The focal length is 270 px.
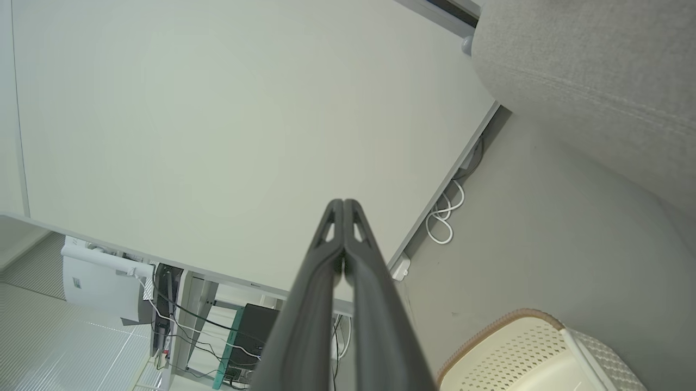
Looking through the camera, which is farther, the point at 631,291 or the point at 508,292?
the point at 508,292

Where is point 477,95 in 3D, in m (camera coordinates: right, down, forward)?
(0.345, -0.260, 0.689)

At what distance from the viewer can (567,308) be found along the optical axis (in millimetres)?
452

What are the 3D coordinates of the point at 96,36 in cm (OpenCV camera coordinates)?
(-56.2, -35.8, 56.6)

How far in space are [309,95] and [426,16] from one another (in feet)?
1.073

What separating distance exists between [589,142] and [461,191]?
1.977 ft

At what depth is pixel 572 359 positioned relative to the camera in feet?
1.305

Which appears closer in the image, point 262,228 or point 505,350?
point 505,350

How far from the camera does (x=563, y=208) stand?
52.1 cm

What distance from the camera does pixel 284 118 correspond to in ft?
2.257

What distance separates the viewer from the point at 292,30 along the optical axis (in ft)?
1.945

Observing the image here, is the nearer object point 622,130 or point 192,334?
point 622,130

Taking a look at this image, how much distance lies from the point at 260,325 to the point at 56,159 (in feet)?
5.819

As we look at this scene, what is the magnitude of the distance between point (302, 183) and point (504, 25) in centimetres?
59.7

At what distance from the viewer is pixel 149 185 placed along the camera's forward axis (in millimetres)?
758

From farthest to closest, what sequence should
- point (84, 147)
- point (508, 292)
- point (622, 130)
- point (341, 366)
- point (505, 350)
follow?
point (341, 366) > point (84, 147) > point (508, 292) > point (505, 350) > point (622, 130)

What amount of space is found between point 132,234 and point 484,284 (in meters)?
1.045

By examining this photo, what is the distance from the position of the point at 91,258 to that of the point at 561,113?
145.9 centimetres

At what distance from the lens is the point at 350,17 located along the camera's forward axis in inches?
23.09

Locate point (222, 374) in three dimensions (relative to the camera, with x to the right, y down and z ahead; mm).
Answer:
(-645, 953, 1367)

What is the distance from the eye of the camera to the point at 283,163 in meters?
0.749

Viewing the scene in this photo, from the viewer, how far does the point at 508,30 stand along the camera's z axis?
0.986 ft

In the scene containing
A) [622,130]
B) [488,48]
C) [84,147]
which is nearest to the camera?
[622,130]
